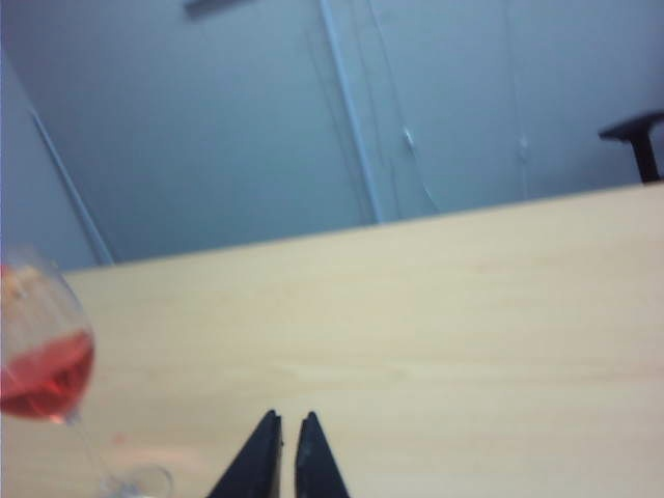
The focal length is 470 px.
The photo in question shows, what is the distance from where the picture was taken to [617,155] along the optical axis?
1.703 m

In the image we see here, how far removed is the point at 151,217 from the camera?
7.841 ft

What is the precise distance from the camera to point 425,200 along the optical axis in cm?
195.8

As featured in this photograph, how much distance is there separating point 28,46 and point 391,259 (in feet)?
7.753

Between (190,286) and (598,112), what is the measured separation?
1.553 m

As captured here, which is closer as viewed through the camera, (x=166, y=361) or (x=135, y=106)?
(x=166, y=361)

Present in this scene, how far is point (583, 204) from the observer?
652mm

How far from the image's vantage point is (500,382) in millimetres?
378

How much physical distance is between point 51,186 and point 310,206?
1336 millimetres

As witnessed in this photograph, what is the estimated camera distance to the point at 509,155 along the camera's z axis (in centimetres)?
180.0

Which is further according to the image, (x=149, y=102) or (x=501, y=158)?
(x=149, y=102)

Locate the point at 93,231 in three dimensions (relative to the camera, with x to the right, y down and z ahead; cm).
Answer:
(-129.6, -8.3, 251.8)

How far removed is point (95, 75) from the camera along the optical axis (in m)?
2.163

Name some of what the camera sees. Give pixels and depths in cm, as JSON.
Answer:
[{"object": "grey wall", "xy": [209, 125], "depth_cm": 212.0}, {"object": "pale wood-grain table", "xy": [446, 343], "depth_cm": 44.4}, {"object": "goblet", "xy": [47, 375], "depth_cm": 27.1}]

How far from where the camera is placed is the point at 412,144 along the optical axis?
189.5cm

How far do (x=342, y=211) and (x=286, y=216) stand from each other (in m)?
0.278

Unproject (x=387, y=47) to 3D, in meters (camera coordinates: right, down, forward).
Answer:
(0.187, -0.757, 1.790)

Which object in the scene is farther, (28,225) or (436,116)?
(28,225)
